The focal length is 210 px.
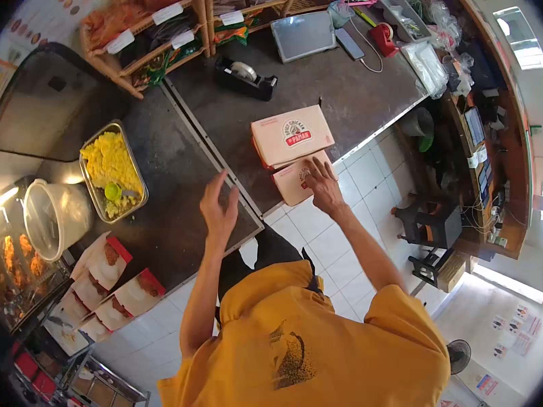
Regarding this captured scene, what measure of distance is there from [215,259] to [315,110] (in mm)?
421

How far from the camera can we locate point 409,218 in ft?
5.188

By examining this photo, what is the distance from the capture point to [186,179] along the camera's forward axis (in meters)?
0.607

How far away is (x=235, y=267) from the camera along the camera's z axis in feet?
3.507

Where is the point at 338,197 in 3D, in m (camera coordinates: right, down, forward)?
(0.177, -0.016, 0.536)

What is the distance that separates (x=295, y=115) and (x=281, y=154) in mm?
104

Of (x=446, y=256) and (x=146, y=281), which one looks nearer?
(x=146, y=281)

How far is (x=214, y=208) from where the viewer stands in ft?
1.396

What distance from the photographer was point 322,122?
48.1cm

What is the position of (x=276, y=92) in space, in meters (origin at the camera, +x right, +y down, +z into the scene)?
(0.015, -0.365, 0.621)

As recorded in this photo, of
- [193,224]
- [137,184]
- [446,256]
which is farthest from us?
[446,256]

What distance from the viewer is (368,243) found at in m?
0.470

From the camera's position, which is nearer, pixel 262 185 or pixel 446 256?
pixel 262 185

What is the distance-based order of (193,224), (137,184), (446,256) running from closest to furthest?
(137,184)
(193,224)
(446,256)

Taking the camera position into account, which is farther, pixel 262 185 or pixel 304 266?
pixel 262 185

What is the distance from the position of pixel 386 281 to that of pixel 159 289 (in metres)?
0.704

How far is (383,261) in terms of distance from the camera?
437mm

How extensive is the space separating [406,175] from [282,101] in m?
1.552

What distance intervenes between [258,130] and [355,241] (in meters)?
0.355

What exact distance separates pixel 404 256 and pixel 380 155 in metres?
1.156

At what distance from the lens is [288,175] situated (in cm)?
60.4

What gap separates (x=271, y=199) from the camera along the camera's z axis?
670mm

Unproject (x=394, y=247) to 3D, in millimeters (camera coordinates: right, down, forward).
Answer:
(1275, 465, 1880)
